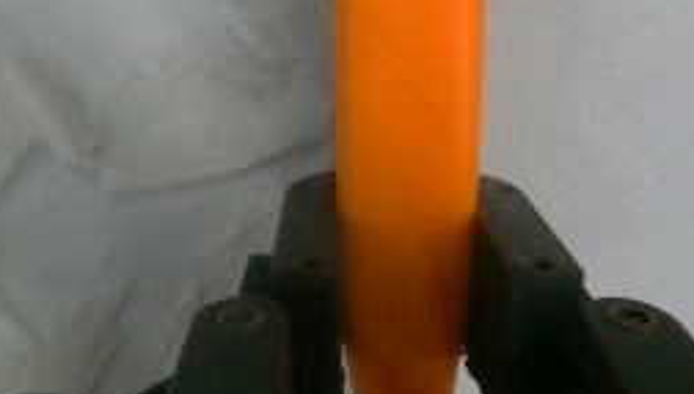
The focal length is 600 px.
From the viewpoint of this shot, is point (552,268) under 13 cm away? yes
